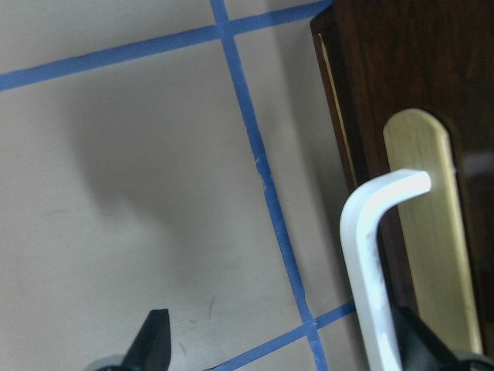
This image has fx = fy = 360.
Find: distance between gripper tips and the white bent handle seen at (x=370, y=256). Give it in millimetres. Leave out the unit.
49
